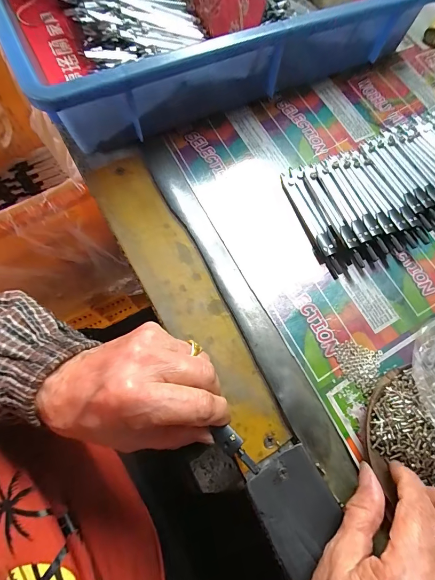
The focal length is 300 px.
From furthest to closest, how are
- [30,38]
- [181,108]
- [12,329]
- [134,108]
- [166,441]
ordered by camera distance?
[30,38], [181,108], [134,108], [12,329], [166,441]

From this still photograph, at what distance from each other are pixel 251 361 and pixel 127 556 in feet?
0.623

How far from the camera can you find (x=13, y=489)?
0.220 meters

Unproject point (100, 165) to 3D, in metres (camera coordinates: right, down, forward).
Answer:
(-0.109, -0.120, 0.301)

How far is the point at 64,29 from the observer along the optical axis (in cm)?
34.9

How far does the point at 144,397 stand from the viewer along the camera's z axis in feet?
0.540

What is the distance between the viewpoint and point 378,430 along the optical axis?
21.3cm

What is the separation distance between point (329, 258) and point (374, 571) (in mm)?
209

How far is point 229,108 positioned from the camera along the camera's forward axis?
0.328 m

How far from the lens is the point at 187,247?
27.5 cm

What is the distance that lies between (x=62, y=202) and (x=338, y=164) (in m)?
0.367

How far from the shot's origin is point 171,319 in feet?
0.838

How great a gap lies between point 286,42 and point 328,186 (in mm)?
135

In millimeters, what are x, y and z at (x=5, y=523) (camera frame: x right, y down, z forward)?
(-127, 142, 202)

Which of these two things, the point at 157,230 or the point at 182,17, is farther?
the point at 182,17

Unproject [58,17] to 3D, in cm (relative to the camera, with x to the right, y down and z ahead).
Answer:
(-17.3, -30.3, 34.8)

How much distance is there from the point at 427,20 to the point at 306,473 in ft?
1.800

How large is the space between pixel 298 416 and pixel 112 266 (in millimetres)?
484

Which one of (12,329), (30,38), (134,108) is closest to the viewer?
(12,329)

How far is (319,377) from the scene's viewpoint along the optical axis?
24.0 centimetres

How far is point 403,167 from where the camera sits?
29.3 centimetres

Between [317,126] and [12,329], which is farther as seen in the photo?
[317,126]
